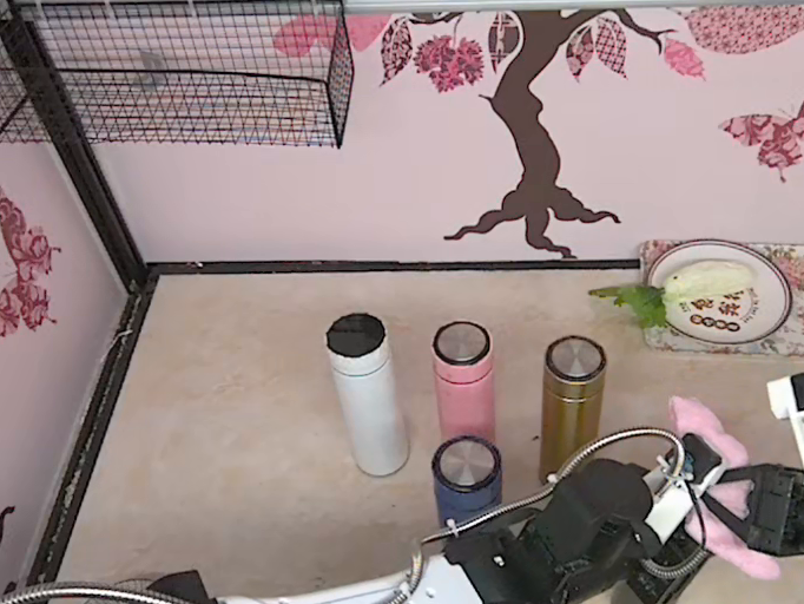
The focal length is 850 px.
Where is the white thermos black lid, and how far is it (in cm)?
(357, 348), 84.8 cm
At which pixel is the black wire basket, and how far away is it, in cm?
(231, 52), 96.0 cm
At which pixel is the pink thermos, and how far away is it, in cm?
(462, 348), 86.2 cm
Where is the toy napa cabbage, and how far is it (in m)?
(719, 296), 1.178 m
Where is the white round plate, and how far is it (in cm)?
(772, 284), 118.5 cm
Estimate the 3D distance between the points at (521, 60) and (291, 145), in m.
0.314
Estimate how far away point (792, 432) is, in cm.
67.3
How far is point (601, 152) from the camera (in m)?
1.160
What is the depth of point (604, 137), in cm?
113.9
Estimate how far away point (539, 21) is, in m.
1.005
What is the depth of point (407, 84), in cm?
106.1
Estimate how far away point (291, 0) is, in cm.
92.7
